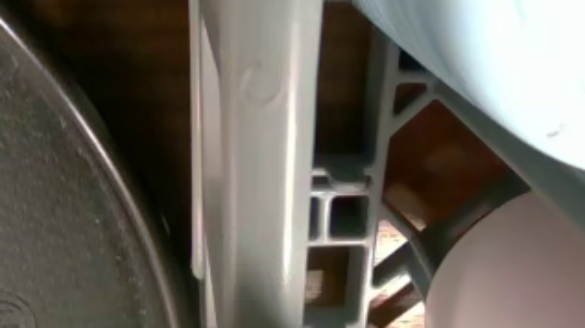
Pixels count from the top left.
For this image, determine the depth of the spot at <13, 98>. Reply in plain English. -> The camera sees the spot at <13, 98> at a depth of 15.3cm.
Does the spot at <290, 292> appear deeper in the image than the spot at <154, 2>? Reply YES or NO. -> NO
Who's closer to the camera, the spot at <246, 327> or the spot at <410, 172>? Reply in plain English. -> Between the spot at <246, 327> and the spot at <410, 172>, the one more in the foreground is the spot at <246, 327>.
